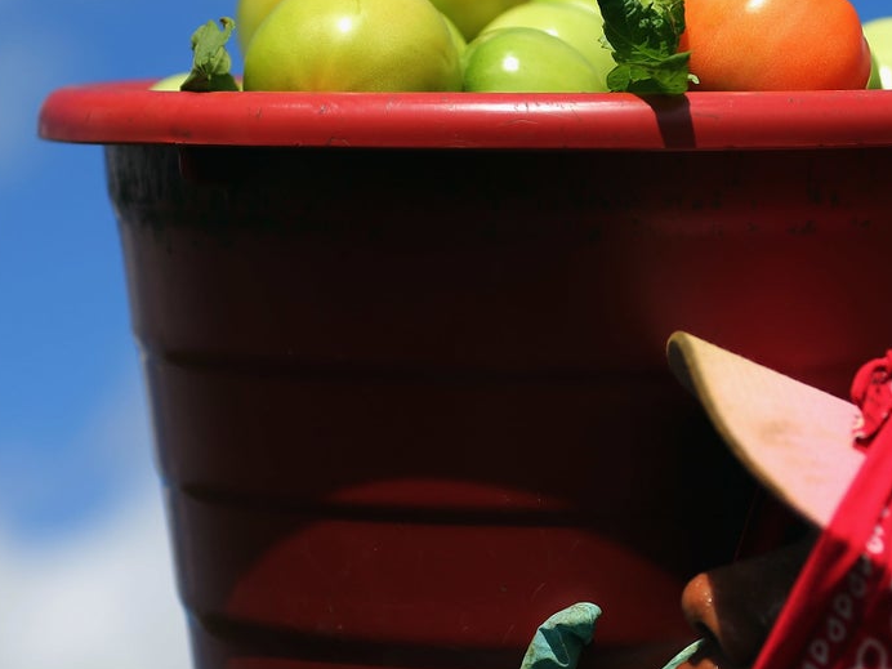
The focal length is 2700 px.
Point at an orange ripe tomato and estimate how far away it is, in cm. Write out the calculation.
Location: (771, 30)
Opposite edges: (683, 10), (872, 53)
Size in the image = sqrt((872 - 683)**2 + (53 - 10)**2) = 194 px
True size ~ 6.6 cm
Depth = focal length * true size / size in the image = 2700 * 6.6 / 194 = 91.9 cm
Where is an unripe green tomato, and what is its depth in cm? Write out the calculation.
Location: (353, 40)
Opposite edges: (249, 41), (454, 39)
Size in the image = sqrt((454 - 249)**2 + (41 - 39)**2) = 205 px
True size ~ 7.1 cm
Depth = focal length * true size / size in the image = 2700 * 7.1 / 205 = 93.5 cm
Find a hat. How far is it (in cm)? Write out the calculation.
Location: (774, 424)
Opposite edges: (672, 335), (848, 487)
Size in the image = sqrt((848 - 672)**2 + (487 - 335)**2) = 233 px
True size ~ 7.4 cm
Depth = focal length * true size / size in the image = 2700 * 7.4 / 233 = 85.8 cm
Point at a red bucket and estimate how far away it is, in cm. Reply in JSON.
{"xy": [503, 369], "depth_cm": 90.8}
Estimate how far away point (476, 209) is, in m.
0.895
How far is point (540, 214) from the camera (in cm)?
89.4
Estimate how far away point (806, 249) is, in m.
0.919
